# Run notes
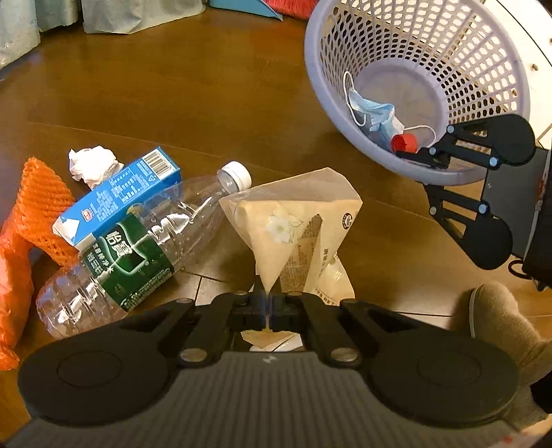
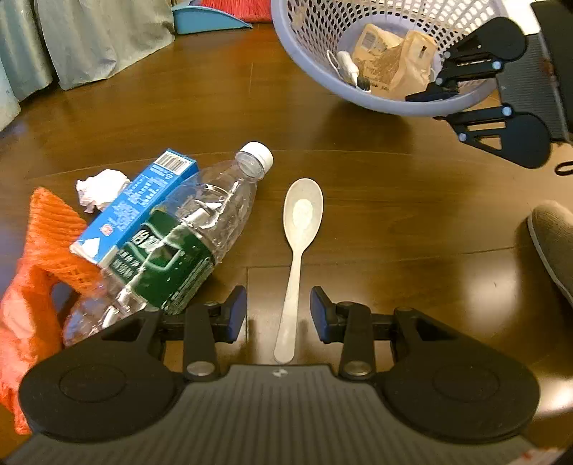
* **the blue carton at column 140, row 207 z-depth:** 0.192 meters.
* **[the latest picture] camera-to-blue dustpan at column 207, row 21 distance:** 0.587 meters.
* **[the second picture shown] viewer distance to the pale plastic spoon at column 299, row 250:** 0.225 meters.
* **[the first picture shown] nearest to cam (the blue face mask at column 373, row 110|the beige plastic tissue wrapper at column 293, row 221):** The beige plastic tissue wrapper.
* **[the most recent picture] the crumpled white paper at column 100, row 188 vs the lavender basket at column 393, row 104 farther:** The crumpled white paper.
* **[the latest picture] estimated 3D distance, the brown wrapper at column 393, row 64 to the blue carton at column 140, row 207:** 0.304 meters.
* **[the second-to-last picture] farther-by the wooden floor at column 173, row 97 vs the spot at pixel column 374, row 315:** 0.251 meters.
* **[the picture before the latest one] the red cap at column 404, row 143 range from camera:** 0.315 meters.
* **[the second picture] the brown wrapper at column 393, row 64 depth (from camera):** 0.243 meters.
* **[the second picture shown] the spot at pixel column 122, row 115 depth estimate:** 0.355 meters.
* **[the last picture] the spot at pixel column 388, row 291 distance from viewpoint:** 0.209 meters.
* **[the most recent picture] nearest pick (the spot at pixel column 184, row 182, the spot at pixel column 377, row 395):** The spot at pixel column 377, row 395.
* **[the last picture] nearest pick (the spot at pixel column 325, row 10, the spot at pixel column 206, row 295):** The spot at pixel column 206, row 295.
